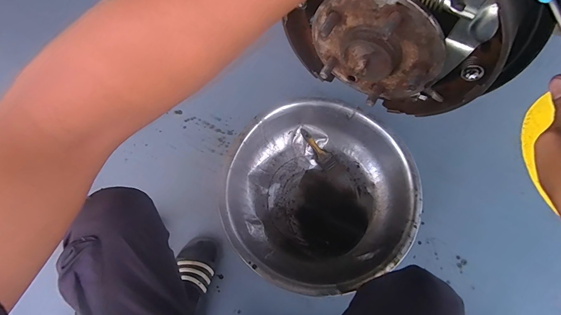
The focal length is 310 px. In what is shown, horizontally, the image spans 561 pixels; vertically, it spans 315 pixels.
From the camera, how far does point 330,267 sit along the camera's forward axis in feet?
2.687

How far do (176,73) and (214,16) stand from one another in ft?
0.129

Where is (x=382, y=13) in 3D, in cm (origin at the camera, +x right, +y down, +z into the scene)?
(9.9, -14.1, 30.2)

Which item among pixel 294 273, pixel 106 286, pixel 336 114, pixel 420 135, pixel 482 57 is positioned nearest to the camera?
pixel 482 57

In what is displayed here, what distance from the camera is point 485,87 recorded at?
32.3cm

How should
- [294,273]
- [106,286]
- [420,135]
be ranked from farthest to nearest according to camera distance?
[420,135] > [294,273] > [106,286]

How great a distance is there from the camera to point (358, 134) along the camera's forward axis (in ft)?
3.098

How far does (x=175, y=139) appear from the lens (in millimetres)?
1022

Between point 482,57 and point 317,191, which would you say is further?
point 317,191

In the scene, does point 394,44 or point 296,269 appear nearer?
point 394,44

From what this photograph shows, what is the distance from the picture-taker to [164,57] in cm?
16.8

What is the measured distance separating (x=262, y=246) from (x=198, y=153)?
14.68 inches

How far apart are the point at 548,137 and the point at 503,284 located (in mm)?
732

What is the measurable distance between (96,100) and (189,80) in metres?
0.054

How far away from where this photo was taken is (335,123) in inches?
37.97

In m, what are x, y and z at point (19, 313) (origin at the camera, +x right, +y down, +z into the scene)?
(-0.635, 0.379, 0.750)

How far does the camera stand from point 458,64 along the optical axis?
33.4 centimetres

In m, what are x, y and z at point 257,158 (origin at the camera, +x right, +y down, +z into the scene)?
(-0.069, 0.003, 0.916)

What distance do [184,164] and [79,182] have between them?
0.833m

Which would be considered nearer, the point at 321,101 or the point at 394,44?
the point at 394,44

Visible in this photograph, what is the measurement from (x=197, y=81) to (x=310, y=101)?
0.680 metres

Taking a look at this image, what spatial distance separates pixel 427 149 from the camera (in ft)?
3.462

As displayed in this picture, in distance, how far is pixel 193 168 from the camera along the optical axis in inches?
38.68
